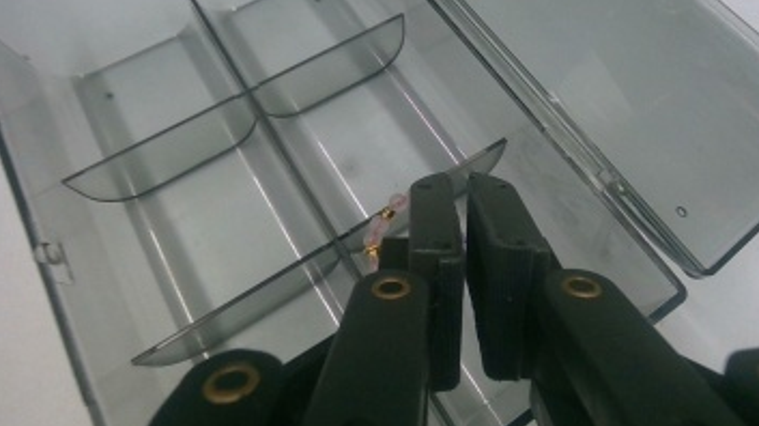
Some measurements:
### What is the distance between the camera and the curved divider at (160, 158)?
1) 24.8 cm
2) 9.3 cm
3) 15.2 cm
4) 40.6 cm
3) 15.2 cm

